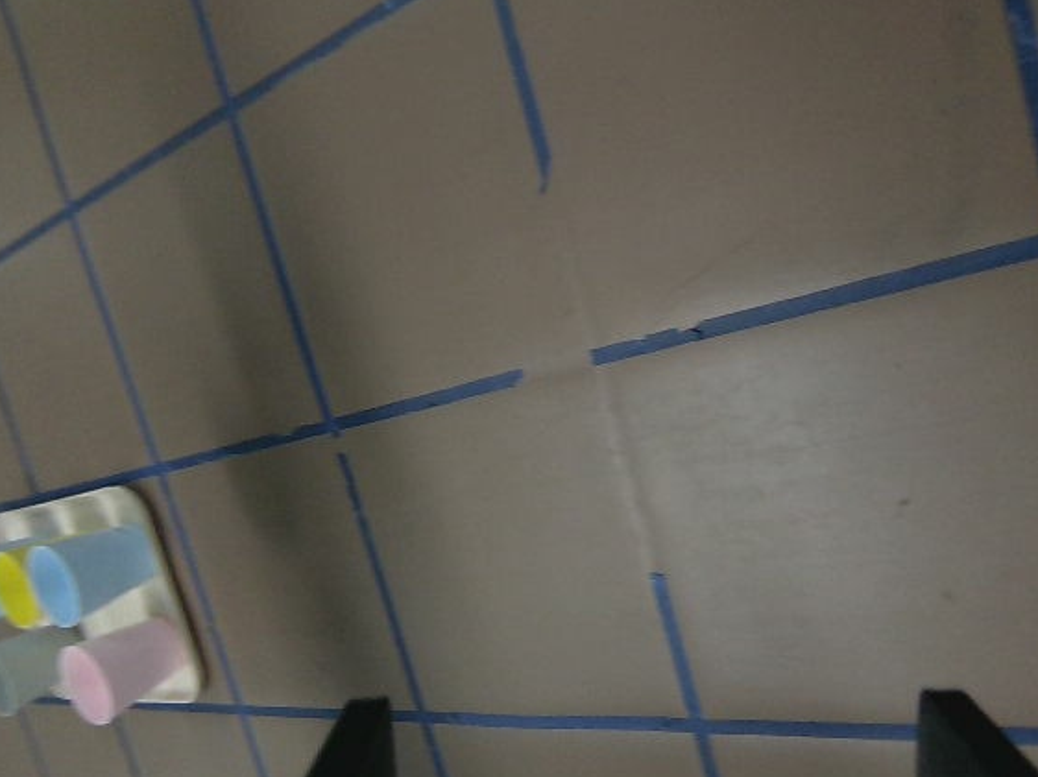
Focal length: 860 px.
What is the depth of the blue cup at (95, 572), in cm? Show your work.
True span ≈ 6.4 cm
Edge pixels: (77, 536), (109, 600)
Apparent span = √((109 − 77)² + (600 − 536)²) = 72 px
Depth = focal length × true span ÷ apparent span = 860 × 6.4 ÷ 72 = 76.4 cm
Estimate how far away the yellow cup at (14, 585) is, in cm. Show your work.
True span ≈ 7.9 cm
Edge pixels: (7, 549), (23, 627)
Apparent span = √((23 − 7)² + (627 − 549)²) = 80 px
Depth = focal length × true span ÷ apparent span = 860 × 7.9 ÷ 80 = 84.9 cm
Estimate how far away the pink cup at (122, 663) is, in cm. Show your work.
True span ≈ 6.3 cm
Edge pixels: (108, 634), (139, 697)
Apparent span = √((139 − 108)² + (697 − 634)²) = 70 px
Depth = focal length × true span ÷ apparent span = 860 × 6.3 ÷ 70 = 77.4 cm
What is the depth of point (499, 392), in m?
0.551
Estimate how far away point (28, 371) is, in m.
0.852
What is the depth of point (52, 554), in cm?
74.0
